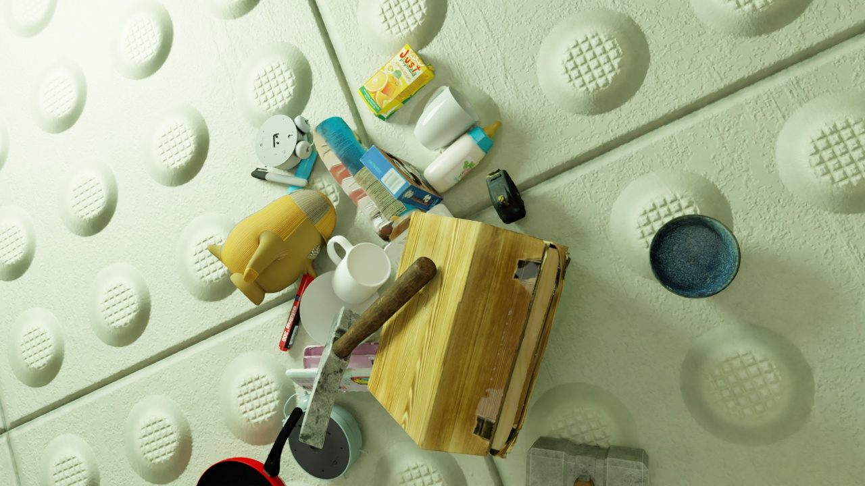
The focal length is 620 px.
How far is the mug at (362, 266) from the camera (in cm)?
99.8
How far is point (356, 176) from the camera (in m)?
0.989
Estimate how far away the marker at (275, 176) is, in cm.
110.7
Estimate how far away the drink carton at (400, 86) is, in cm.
103.6
